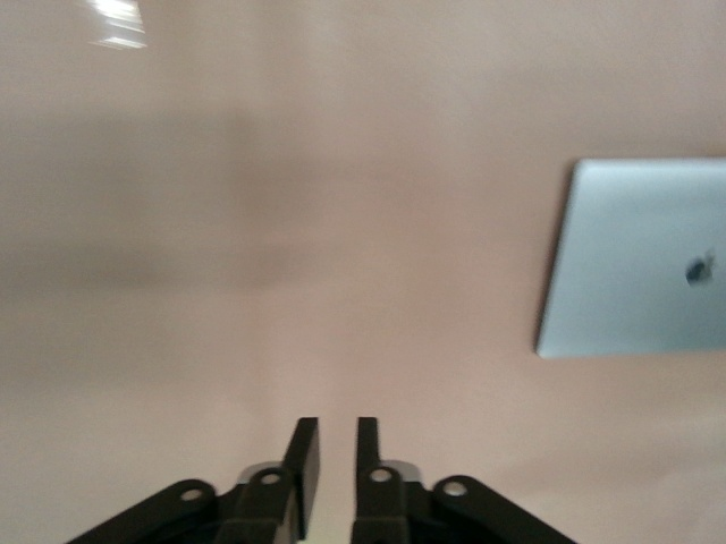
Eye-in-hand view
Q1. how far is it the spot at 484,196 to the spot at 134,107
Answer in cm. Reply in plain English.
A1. Taking depth into account, the spot at 484,196 and the spot at 134,107 are 29.2 cm apart.

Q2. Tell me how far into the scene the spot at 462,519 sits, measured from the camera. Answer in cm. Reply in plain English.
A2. Seen from the camera, the spot at 462,519 lies at a depth of 10.0 cm.

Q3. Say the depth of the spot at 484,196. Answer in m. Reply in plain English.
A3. From the lens, the spot at 484,196 is about 0.389 m away.

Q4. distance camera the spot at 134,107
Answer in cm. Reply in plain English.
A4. The spot at 134,107 has a depth from the camera of 33.0 cm.

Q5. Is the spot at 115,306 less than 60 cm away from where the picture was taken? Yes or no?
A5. yes

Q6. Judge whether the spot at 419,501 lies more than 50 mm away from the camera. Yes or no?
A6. yes

